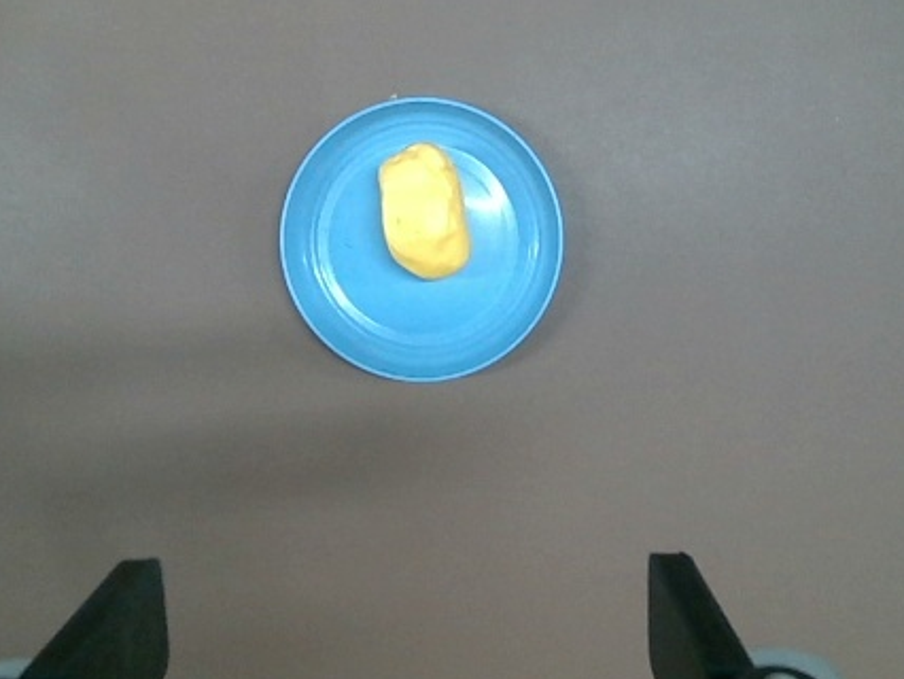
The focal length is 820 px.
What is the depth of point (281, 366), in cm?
60.7
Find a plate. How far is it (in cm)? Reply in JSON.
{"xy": [489, 315], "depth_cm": 58.6}
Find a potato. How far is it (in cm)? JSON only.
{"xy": [427, 211], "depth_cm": 54.9}
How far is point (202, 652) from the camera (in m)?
0.618
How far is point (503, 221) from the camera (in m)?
0.588
